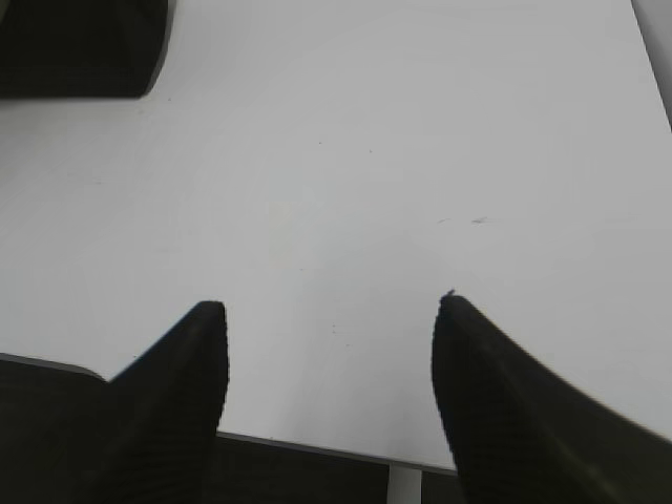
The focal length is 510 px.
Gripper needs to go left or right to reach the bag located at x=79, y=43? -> left
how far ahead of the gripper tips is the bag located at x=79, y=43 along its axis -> 33.6 centimetres
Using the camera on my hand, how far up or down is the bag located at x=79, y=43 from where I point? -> up 4.0 centimetres
